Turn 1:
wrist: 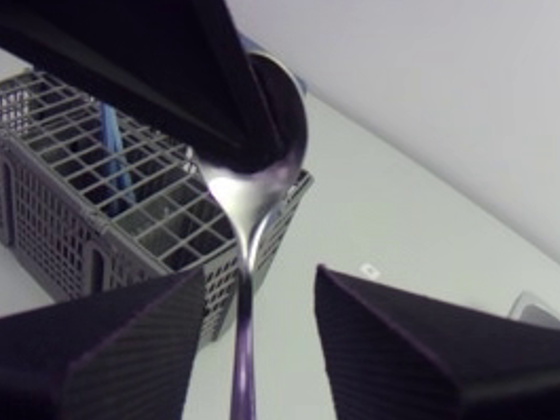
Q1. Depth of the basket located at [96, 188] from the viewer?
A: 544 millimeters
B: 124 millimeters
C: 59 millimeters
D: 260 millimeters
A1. D

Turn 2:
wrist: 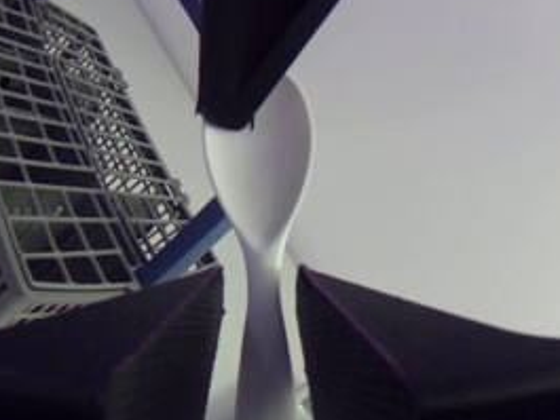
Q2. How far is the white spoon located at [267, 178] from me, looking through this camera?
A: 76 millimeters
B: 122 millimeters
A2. B

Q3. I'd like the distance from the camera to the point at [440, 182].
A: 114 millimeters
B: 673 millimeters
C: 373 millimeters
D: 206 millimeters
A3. B

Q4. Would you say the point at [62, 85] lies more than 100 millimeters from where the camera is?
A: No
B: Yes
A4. B

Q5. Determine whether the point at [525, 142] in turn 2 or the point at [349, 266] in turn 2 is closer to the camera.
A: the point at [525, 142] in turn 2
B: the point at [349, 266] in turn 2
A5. A

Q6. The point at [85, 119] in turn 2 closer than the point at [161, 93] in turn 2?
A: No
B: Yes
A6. B

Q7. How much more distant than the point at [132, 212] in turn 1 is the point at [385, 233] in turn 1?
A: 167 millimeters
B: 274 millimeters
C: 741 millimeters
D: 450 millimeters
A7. B

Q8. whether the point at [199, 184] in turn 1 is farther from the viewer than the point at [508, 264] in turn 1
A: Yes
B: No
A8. B

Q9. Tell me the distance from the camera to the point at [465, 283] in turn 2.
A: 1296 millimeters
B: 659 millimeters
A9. B

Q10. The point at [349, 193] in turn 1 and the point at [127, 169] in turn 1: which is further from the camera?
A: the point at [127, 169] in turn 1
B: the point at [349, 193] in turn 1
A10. B

